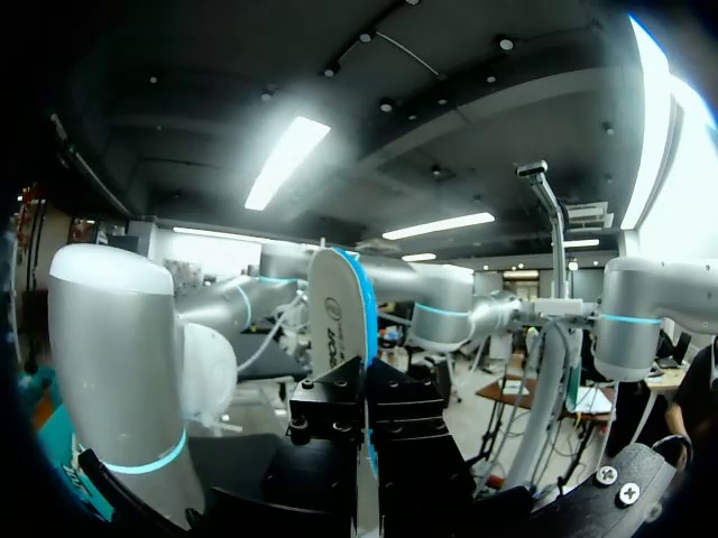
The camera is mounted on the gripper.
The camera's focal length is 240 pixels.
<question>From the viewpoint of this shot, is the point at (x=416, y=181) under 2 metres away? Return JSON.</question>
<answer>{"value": false}</answer>
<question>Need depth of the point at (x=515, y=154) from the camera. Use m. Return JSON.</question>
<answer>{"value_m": 2.26}</answer>
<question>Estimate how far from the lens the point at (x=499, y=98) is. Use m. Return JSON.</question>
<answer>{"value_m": 1.24}</answer>
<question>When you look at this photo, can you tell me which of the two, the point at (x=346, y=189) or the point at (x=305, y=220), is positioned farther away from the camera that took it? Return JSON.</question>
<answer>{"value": "point at (x=305, y=220)"}</answer>
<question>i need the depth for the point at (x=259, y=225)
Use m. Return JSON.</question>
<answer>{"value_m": 4.55}</answer>
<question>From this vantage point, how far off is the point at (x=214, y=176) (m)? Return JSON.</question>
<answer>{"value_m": 3.09}</answer>
